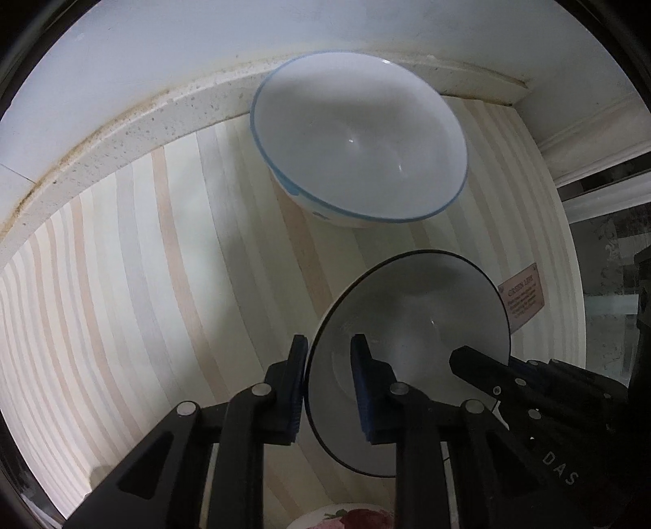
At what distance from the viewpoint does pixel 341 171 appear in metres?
0.168

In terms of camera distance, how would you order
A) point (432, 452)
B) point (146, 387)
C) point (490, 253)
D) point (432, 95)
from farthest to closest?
point (490, 253)
point (146, 387)
point (432, 95)
point (432, 452)

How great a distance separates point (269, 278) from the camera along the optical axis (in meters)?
0.162

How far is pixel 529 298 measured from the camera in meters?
0.196

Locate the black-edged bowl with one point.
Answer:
(423, 318)

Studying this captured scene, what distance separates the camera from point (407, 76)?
119 mm

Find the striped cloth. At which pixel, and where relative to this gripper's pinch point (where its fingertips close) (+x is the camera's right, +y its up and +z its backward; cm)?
(143,265), offset (-13.4, 4.3, -1.8)

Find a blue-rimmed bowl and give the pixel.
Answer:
(358, 151)

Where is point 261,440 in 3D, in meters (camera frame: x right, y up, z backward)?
(-0.020, -0.050, -0.063)

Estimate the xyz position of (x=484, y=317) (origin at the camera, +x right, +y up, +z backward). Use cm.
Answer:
(8.9, -2.3, -12.0)

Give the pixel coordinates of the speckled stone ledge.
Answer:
(134, 122)

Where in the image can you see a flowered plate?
[346,519]

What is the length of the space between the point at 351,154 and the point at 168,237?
0.147 metres

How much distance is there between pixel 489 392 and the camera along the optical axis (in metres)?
0.098

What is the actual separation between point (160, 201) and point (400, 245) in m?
0.185

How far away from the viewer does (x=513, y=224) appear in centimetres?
19.9

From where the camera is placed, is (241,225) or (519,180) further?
(519,180)

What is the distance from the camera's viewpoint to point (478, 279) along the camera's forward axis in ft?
0.371

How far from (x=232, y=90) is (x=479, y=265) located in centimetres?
24.4

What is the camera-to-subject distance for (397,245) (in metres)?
0.177

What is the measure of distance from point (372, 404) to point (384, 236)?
12.8 centimetres

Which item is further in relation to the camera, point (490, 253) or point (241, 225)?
point (490, 253)
